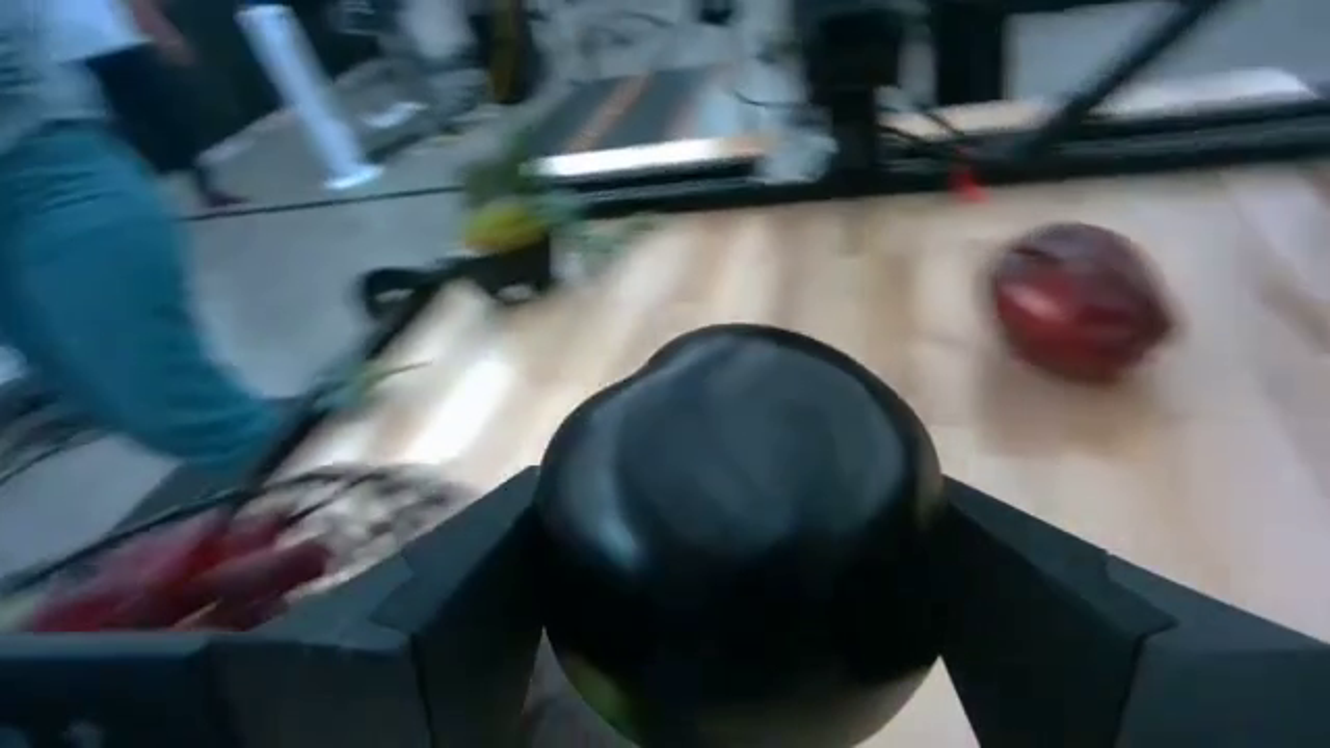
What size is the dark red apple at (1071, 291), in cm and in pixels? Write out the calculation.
True span ≈ 8.7 cm
Opposite edges: (1040, 229), (1115, 380)
Span in pixels = √((1115 − 1040)² + (380 − 229)²) = 169 px
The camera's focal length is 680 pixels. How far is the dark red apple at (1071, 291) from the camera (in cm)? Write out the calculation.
Distance from the camera = focal length × true span / span in pixels = 680 × 8.7 / 169 = 35.0 cm
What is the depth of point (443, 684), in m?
0.064
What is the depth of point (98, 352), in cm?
121.3
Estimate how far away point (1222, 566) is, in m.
0.271
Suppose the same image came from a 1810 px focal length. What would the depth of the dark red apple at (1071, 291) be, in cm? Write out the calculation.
Distance from the camera = focal length × true span / span in pixels = 1810 × 8.7 / 169 = 93.2 cm
